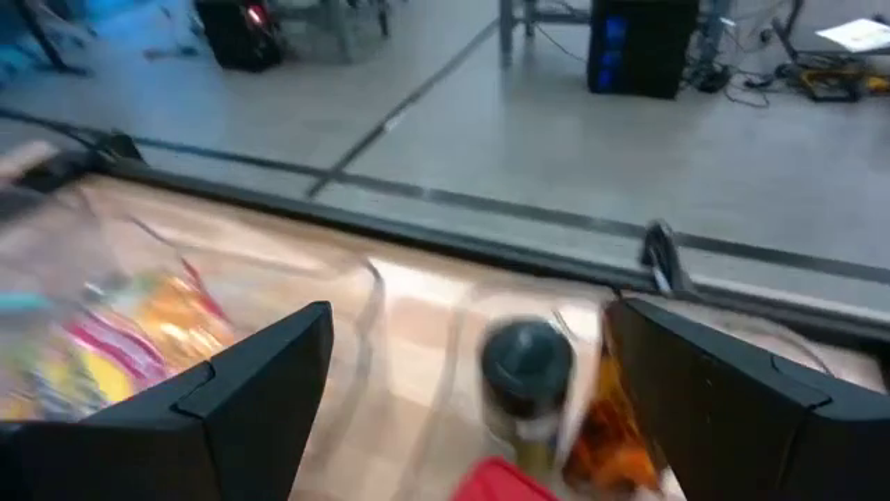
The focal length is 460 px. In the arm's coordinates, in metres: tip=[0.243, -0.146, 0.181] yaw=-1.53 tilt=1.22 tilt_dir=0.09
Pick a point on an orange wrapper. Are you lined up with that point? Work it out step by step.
Orange wrapper: pixel (611, 432)
Spot straight below the gripper: below the picture
Offset right in the picture ≈ 0.054 m
Offset up in the picture ≈ 0.039 m
Picture right, in the arm's axes = (cos(yaw), sin(yaw)) = (cos(-1.53), sin(-1.53)) = (0.041, -0.999)
Picture up, in the arm's axes = (-sin(yaw), cos(yaw)) = (0.999, 0.041)
Move = offset right × picture right + offset up × picture up = 0.054 × (0.041, -0.999) + 0.039 × (0.999, 0.041) = (0.041, -0.052) m
Target = tip + move = (0.243, -0.146) + (0.041, -0.052) = (0.284, -0.198) m
Length of the move = √(0.041² + (-0.052)²) = 0.066 m
Lined up (within 0.02 m)? 0.066 ≥ 0.02, so no
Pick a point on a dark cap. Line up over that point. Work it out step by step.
Dark cap: pixel (526, 365)
Spot straight below the gripper: below the picture
Offset right in the picture ≈ 0.014 m
Offset up in the picture ≈ 0.049 m
Picture right, in the arm's axes = (cos(yaw), sin(yaw)) = (cos(-1.53), sin(-1.53)) = (0.041, -0.999)
Picture up, in the arm's axes = (-sin(yaw), cos(yaw)) = (0.999, 0.041)
Move = offset right × picture right + offset up × picture up = 0.014 × (0.041, -0.999) + 0.049 × (0.999, 0.041) = (0.050, -0.012) m
Target = tip + move = (0.243, -0.146) + (0.050, -0.012) = (0.293, -0.158) m
Length of the move = √(0.050² + (-0.012)²) = 0.051 m
Lined up to begin with (within 0.02 m)? 0.051 ≥ 0.02, so no
